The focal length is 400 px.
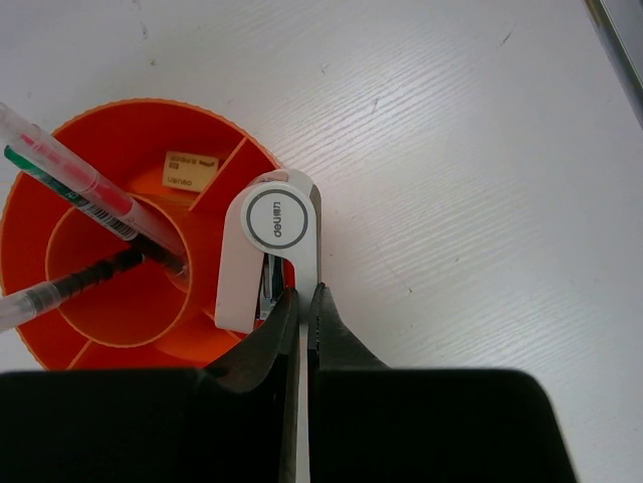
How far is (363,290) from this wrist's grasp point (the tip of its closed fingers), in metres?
0.125

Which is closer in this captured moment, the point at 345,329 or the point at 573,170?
the point at 345,329

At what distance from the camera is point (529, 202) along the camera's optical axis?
0.849 feet

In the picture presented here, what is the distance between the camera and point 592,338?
0.261m

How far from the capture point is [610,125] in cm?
25.2

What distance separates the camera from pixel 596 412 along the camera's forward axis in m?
0.264

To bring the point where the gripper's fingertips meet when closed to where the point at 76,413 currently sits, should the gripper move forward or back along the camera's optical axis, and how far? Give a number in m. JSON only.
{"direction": "back", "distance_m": 0.117}

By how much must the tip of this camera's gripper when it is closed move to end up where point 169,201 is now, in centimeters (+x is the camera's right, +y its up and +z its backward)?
(-6.0, 3.7, -1.8)

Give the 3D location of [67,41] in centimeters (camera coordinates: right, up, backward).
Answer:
(-17.8, 14.0, -27.2)

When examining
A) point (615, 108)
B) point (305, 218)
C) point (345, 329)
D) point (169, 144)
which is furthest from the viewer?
point (615, 108)

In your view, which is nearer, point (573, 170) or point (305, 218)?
point (305, 218)

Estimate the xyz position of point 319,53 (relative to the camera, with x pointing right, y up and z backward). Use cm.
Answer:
(-0.2, 12.6, -26.1)

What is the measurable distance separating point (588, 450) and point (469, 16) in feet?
0.980

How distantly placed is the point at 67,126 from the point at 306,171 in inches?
5.43

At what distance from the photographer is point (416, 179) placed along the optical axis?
0.263 meters

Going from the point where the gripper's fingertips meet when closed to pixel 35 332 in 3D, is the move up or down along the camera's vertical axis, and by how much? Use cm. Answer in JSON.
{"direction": "down", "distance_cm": 2.4}

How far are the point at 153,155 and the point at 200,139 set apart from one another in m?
0.036

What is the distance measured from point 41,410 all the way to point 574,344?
303mm

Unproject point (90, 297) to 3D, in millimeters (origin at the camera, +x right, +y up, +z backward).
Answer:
(-101, -23, -171)

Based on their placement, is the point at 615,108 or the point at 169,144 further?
the point at 615,108

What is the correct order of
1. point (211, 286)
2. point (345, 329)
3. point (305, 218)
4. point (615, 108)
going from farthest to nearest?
1. point (615, 108)
2. point (211, 286)
3. point (305, 218)
4. point (345, 329)

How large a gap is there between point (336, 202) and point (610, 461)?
25.4 cm

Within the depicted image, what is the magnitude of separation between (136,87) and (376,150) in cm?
17.1

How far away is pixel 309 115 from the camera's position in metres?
0.264

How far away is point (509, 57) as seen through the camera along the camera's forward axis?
254 millimetres

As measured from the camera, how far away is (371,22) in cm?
25.8

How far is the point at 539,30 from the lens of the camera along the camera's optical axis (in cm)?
25.2
